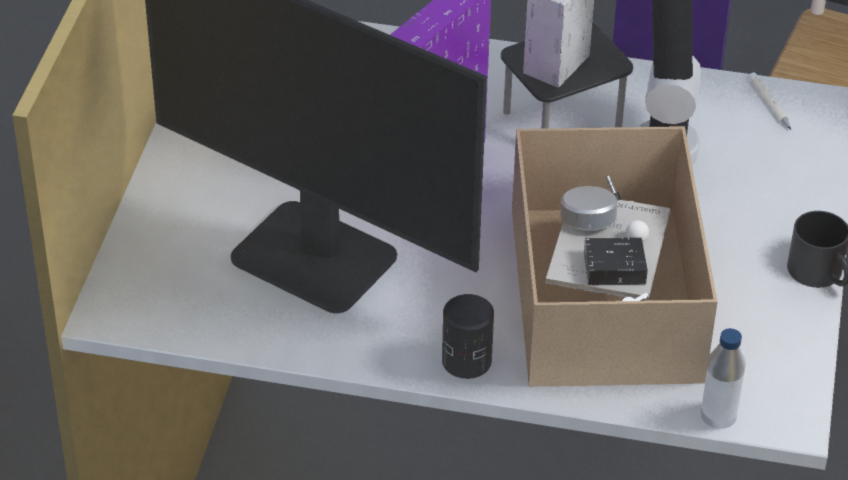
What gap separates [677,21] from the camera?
3.41 m

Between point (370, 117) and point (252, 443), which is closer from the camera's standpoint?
point (370, 117)

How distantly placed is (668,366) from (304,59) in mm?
690

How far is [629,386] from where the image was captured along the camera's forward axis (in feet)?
10.68

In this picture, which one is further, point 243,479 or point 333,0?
point 333,0

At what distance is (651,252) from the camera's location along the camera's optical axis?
130.09 inches

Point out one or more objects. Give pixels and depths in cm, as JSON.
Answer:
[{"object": "bottle", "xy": [724, 381], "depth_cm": 312.9}, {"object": "can", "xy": [588, 208], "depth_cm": 330.9}]

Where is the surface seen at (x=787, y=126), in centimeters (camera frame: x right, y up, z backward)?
(60.0, 18.7, -366.9)

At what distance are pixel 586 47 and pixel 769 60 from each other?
1.83 metres

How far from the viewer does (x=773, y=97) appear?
147.10 inches

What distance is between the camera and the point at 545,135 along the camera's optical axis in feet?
11.20

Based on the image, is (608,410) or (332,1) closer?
(608,410)

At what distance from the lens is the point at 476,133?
3052 mm

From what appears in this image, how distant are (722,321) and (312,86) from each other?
71.9 centimetres

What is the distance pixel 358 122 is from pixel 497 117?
1.817ft

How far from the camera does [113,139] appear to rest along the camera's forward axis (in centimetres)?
343.6

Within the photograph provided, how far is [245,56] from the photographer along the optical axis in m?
3.24

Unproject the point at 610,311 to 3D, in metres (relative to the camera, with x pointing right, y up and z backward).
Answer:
(0.264, -0.101, -3.149)
